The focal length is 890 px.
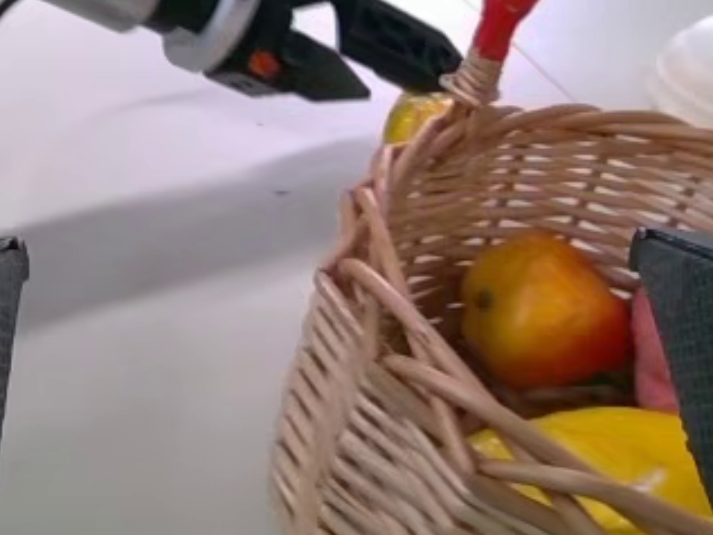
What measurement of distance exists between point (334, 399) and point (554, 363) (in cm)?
10.5

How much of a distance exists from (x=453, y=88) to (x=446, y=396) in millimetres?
127

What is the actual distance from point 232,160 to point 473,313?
180mm

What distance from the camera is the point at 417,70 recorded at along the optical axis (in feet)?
1.245

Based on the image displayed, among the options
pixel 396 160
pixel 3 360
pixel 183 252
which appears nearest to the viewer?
pixel 3 360

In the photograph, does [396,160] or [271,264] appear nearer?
[396,160]

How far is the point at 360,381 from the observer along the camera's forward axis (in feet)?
0.682

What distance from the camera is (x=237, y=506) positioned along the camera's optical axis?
11.29 inches

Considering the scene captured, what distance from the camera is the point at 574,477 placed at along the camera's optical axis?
177 mm

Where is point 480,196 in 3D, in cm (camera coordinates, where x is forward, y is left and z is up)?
(31.2, -4.2, 2.5)

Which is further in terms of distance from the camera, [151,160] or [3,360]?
[151,160]

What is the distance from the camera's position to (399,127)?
0.418 metres

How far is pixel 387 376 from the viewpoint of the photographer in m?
0.199

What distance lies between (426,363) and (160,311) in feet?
0.596

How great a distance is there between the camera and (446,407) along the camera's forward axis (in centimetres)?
18.9

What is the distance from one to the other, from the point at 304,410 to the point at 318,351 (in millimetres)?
22

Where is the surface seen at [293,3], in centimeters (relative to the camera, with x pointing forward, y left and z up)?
(34.8, 2.5, 10.5)

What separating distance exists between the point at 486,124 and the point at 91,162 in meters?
0.218

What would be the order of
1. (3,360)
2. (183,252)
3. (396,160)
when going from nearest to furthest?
(3,360) < (396,160) < (183,252)

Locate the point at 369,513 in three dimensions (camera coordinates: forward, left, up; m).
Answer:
(0.221, -0.003, -0.060)

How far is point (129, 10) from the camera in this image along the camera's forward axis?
1.028 feet

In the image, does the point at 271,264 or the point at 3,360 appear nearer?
the point at 3,360

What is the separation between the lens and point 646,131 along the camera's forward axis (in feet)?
1.027
